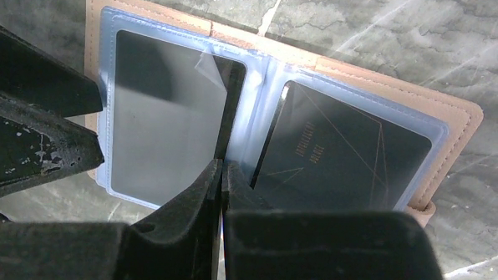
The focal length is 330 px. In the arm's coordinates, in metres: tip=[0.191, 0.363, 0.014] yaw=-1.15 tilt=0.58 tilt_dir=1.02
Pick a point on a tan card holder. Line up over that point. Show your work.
Tan card holder: pixel (461, 114)
Spot straight below the gripper: (233, 159)
Error right in the image ≈ 0.084 m
Error up in the image ≈ 0.035 m
Image right, in the arm's axes = (cos(yaw), sin(yaw)) = (cos(-1.15), sin(-1.15)) = (0.408, -0.913)
Image up, in the arm's axes = (-sin(yaw), cos(yaw)) = (0.913, 0.408)
Move = error right * image right + error up * image up = 0.084 * (0.408, -0.913) + 0.035 * (0.913, 0.408) = (0.066, -0.062) m
Goal = tip + move = (0.191, 0.363) + (0.066, -0.062) = (0.257, 0.301) m
Length of the move = sqrt(0.066^2 + (-0.062)^2) = 0.091 m
Lined up to begin with (within 0.02 m)? 0.091 >= 0.02, so no
